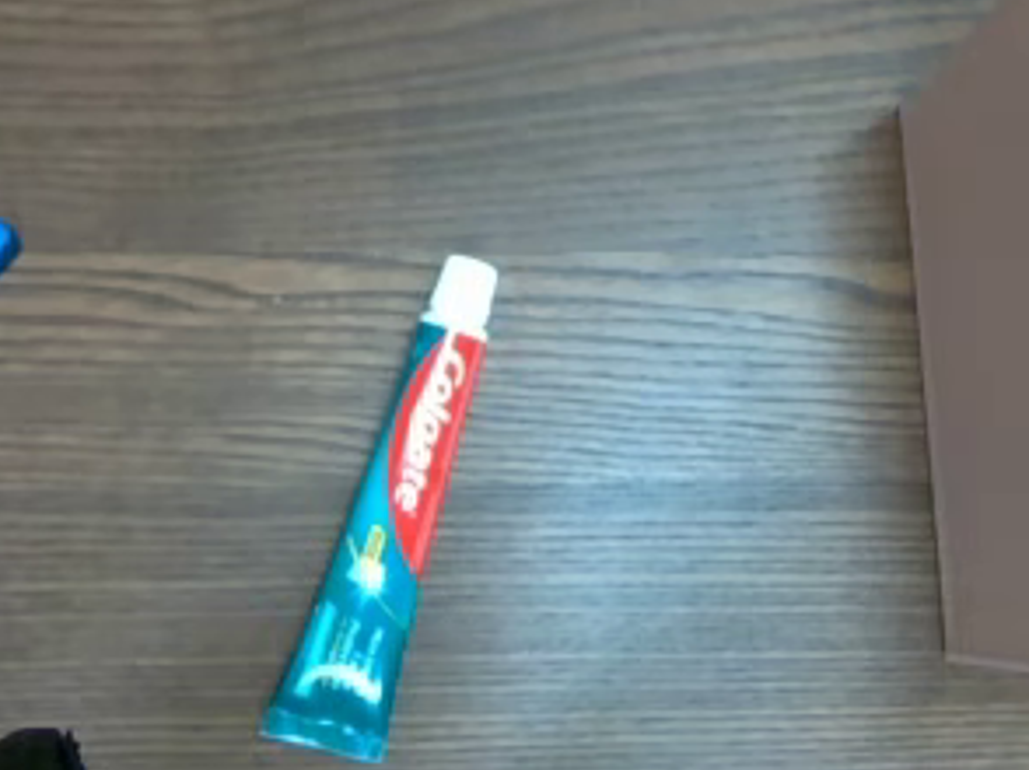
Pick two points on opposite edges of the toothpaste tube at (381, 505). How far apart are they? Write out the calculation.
Physical size ≈ 13.7 cm
Edges: (321, 747), (438, 278)
Apparent size = sqrt((438 - 321)^2 + (747 - 278)^2) = 483 px
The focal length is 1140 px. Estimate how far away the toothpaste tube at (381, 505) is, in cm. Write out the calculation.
Depth = focal length * physical size / apparent size = 1140 * 13.7 / 483 = 32.3 cm
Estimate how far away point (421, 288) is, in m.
0.351
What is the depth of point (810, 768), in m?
0.342
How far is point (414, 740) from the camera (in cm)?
32.6
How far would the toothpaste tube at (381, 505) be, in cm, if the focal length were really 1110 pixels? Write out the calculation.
Depth = focal length * physical size / apparent size = 1110 * 13.7 / 483 = 31.5 cm
